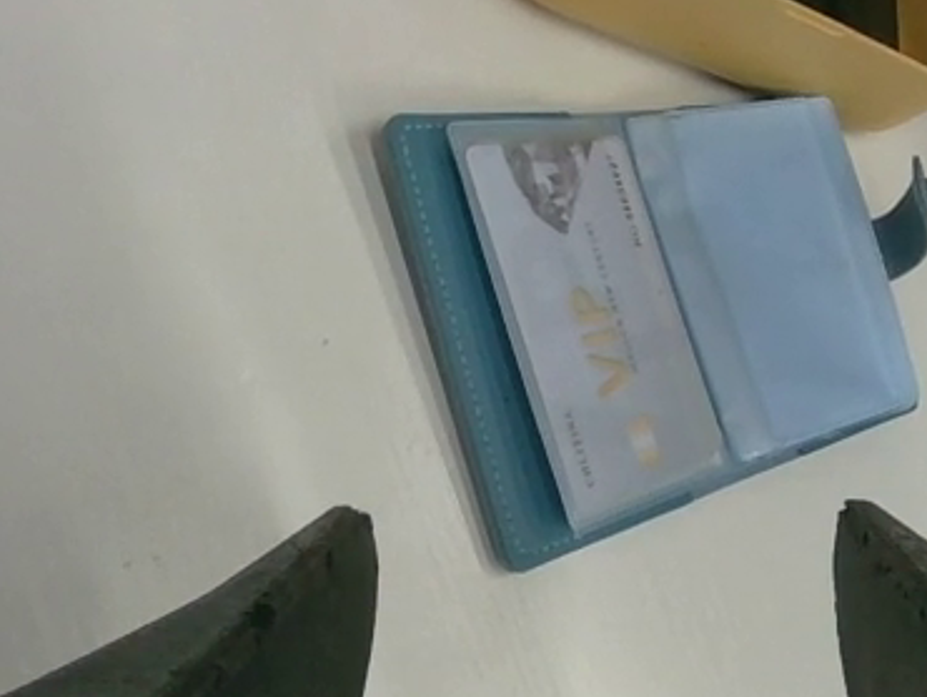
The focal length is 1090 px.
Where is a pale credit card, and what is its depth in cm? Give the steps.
Location: (610, 367)
Edge pixels: (534, 126), (653, 501)
Apparent size = sqrt((653 - 534)^2 + (501 - 126)^2) = 393 px
Actual size: about 9.4 cm
Distance from the camera = focal length * actual size / apparent size = 1090 * 9.4 / 393 = 26.1 cm
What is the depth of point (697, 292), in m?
0.29
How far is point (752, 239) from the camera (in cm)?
30.2
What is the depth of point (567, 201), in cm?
26.2
